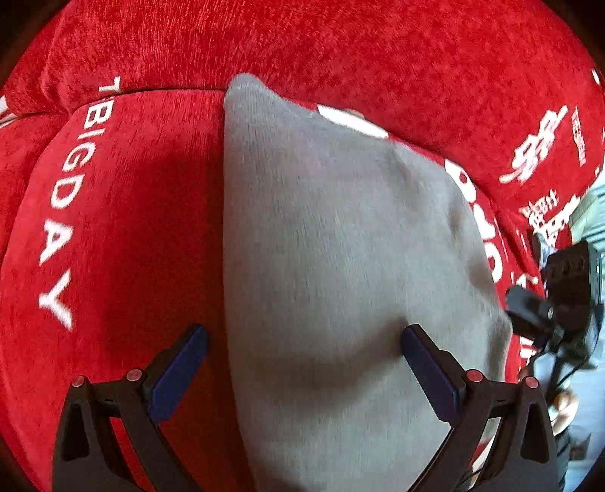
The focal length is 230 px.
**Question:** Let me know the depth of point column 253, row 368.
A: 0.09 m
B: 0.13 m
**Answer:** A

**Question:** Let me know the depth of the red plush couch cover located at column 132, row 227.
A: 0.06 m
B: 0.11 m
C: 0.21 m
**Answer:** B

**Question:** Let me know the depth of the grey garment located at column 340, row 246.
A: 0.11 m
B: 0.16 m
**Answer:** A

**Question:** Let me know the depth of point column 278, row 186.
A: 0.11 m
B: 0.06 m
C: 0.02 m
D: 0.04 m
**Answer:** A

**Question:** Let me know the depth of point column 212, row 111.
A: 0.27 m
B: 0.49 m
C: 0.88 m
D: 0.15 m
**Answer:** D

